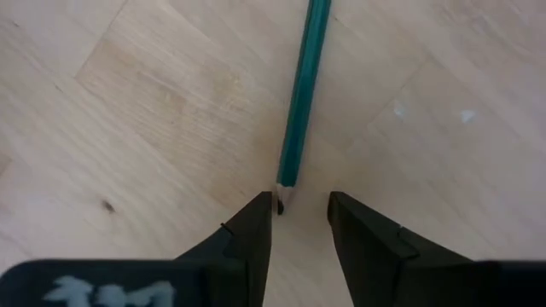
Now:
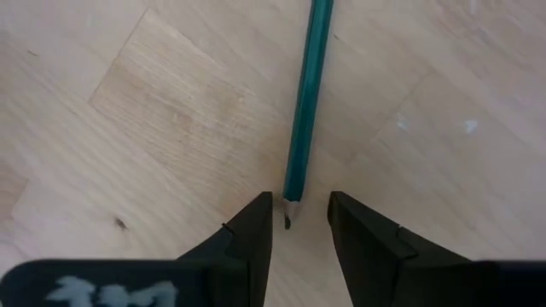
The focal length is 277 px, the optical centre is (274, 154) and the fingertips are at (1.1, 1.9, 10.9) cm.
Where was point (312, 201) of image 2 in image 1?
[307, 188]
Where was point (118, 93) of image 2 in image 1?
[107, 70]
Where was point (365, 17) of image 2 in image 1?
[367, 1]
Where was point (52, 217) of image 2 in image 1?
[36, 198]
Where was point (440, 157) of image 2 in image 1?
[436, 147]
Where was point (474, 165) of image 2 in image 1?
[470, 156]
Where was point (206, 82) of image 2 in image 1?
[201, 61]
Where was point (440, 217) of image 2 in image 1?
[434, 208]
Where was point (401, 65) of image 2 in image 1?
[400, 51]
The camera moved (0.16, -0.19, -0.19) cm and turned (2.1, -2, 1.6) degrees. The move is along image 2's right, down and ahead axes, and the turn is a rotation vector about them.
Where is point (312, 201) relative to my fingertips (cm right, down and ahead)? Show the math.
Same point in image 1: (307, 188)
Lens distortion: small
Corrected for the turn = (307, 188) rotated by (-2.1, 2, -1.6) degrees = (318, 197)
Shift in x = 318 - 312 = 6 px, too small to triangulate
Estimated depth ~ 10.3 cm
Right of the camera = (x - centre x) * depth / focal length = (312 - 274) * 10.3 / 277 = 1.4 cm
Down from the camera = (y - centre y) * depth / focal length = (201 - 154) * 10.3 / 277 = 1.7 cm
Offset = (right, down, depth) - fingertips = (1.4, 1.7, 10.3) - (1.1, 1.9, 10.9) = (0.3, -0.2, -0.6) cm
Between the fingers? yes
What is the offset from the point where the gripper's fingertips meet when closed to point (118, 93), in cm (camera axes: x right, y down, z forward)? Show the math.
Same point in image 1: (107, 70)
Lens distortion: small
Corrected for the turn = (107, 70) rotated by (-2.1, 2, -1.6) degrees = (119, 87)
Shift in y = 87 - 93 = -6 px, too small to triangulate
Estimated depth ~ 10.7 cm
Right of the camera = (x - centre x) * depth / focal length = (118 - 274) * 10.7 / 277 = -6.0 cm
Down from the camera = (y - centre y) * depth / focal length = (93 - 154) * 10.7 / 277 = -2.4 cm
Offset = (right, down, depth) - fingertips = (-6.0, -2.4, 10.7) - (1.1, 1.9, 10.9) = (-7.1, -4.3, -0.2) cm
Between the fingers? no
